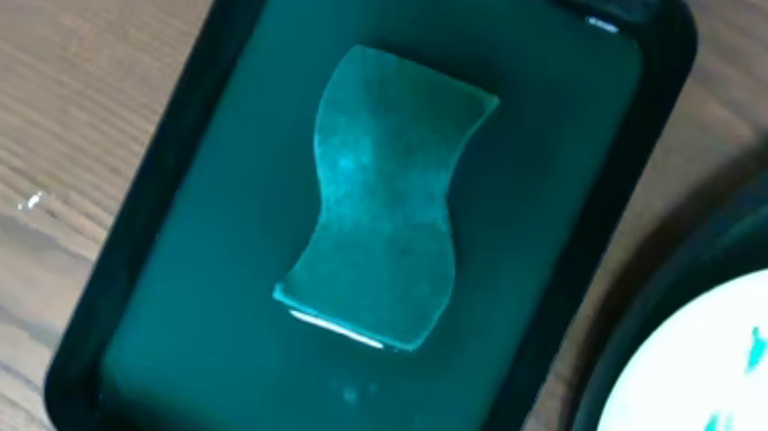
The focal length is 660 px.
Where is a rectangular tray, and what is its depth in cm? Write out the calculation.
Position in the image: (155, 226)
Opposite edges: (158, 125), (571, 317)
Apparent span = sqrt((571 - 158)^2 + (317 - 125)^2) = 455 px
True span: about 19.1 cm
Distance = focal length * true span / apparent span = 660 * 19.1 / 455 = 27.7 cm
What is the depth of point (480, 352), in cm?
29.5
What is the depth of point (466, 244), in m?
0.298
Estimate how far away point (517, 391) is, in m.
0.281
